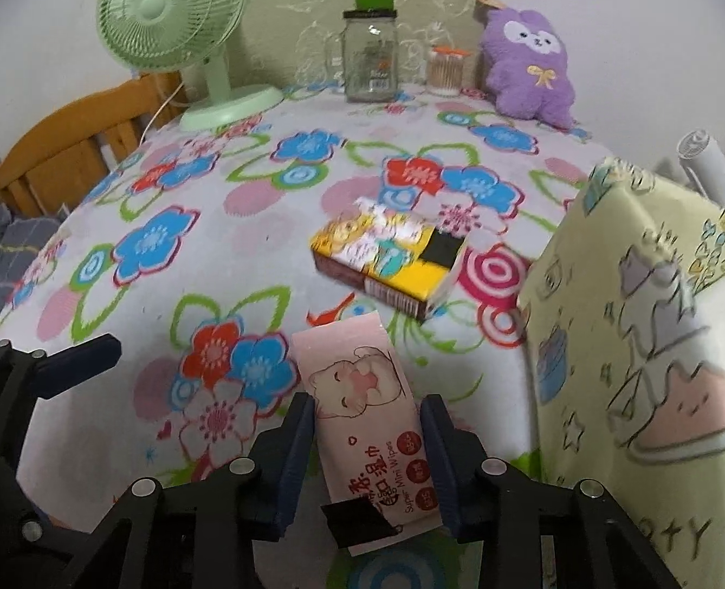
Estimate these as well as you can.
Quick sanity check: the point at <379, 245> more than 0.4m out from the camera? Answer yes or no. no
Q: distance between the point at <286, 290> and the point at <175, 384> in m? about 0.082m
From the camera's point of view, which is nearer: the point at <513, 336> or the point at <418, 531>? the point at <418, 531>
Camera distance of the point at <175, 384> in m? about 0.150m
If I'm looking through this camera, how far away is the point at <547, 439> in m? about 0.107m
